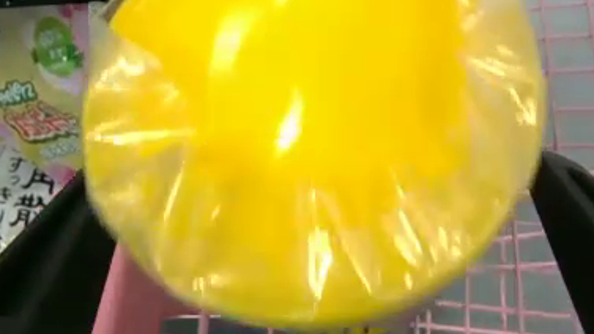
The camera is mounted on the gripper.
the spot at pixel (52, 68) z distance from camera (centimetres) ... 30.7
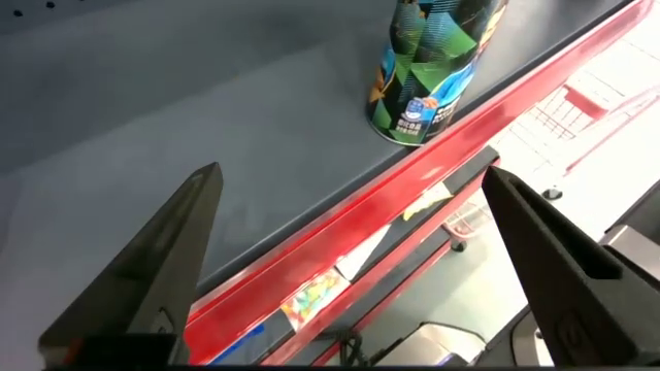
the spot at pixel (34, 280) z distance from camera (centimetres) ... 18.0
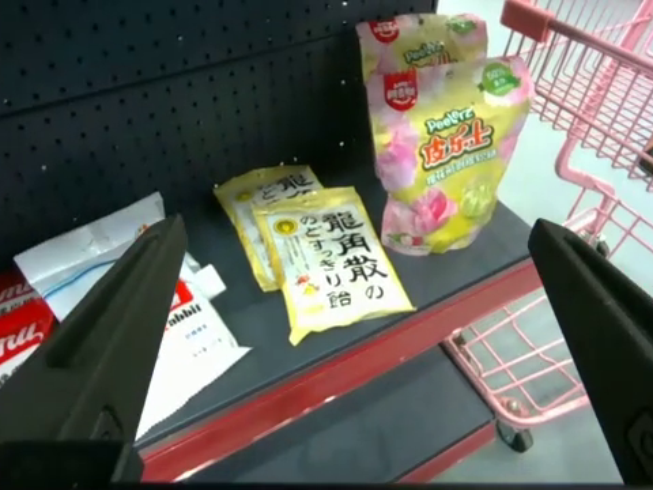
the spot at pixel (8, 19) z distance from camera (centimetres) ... 39.5
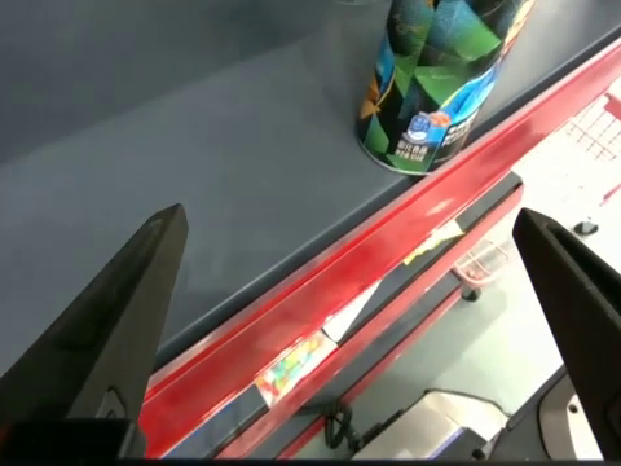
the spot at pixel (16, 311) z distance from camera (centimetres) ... 18.7
